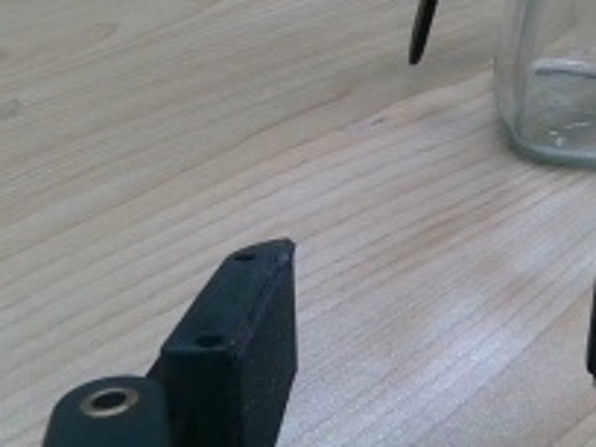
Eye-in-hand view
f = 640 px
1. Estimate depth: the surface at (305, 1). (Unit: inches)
11.4 in
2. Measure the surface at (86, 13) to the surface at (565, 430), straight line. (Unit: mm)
246 mm
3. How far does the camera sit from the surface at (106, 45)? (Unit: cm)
26.1 cm
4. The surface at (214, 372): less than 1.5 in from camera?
no
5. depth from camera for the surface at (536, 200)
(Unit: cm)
19.1 cm
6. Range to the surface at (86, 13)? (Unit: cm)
28.0 cm
